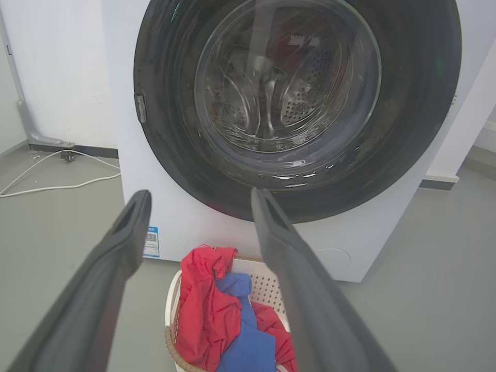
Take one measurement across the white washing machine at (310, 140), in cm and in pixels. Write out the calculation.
Actual size ≈ 60.5 cm
Edge pixels: (118, 140), (442, 140)
Size in the image = 442 - 118 = 324 px
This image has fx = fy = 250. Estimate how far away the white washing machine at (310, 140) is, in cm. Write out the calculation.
Distance = focal length * actual size / size in the image = 250 * 60.5 / 324 = 46.7 cm
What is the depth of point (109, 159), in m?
1.214
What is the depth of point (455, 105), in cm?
40.5
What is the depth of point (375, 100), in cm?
41.2
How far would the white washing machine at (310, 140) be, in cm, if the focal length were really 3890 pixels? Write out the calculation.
Distance = focal length * actual size / size in the image = 3890 * 60.5 / 324 = 726.4 cm
